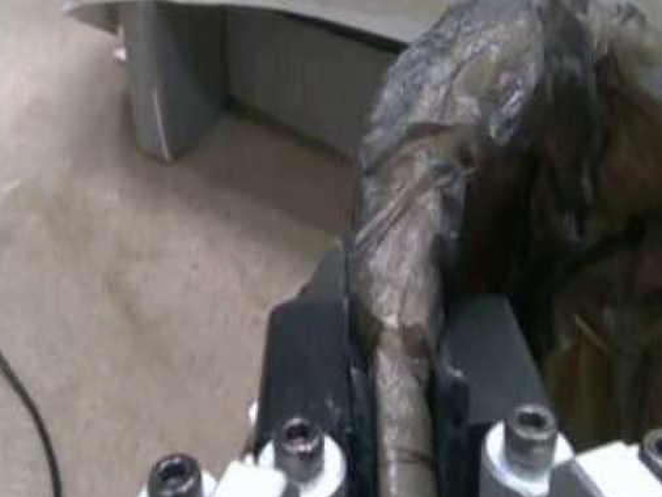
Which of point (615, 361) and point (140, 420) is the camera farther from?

Point (140, 420)

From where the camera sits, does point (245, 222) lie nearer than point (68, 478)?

No

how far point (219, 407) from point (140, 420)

Approx. 7.3 cm

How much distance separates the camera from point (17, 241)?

Approx. 73.7 cm

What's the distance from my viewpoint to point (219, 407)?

Approx. 60.9 cm

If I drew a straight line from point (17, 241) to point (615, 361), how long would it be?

Approx. 71.3 cm

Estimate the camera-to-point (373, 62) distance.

Approx. 76.6 cm

